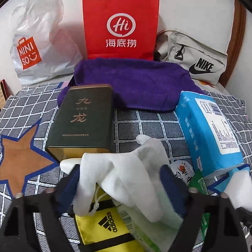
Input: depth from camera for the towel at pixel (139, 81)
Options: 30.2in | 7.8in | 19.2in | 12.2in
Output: 12.2in
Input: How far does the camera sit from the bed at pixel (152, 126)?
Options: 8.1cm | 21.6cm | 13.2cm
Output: 21.6cm
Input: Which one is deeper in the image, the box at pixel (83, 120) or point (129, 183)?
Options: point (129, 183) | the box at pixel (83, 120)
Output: the box at pixel (83, 120)
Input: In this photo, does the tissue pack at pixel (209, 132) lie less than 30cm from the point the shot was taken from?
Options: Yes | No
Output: Yes
